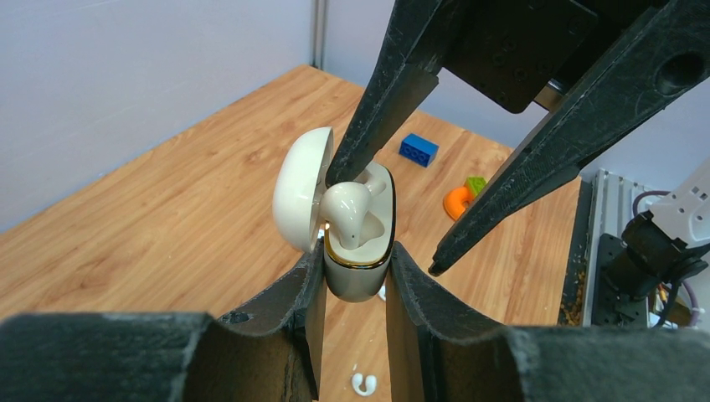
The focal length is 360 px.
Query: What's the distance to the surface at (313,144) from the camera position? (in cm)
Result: I'd say 11.8 centimeters.
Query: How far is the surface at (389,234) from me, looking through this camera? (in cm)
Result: 11.7 centimeters from the camera.
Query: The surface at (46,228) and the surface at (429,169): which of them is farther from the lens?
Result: I'd go with the surface at (429,169).
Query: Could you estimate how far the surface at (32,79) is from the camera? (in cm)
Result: Looks like 44.1 centimeters.
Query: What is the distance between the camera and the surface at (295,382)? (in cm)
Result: About 6.2 centimeters.
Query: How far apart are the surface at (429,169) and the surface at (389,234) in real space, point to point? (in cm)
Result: approx 59.7 centimeters
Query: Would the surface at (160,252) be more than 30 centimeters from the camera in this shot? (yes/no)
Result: yes
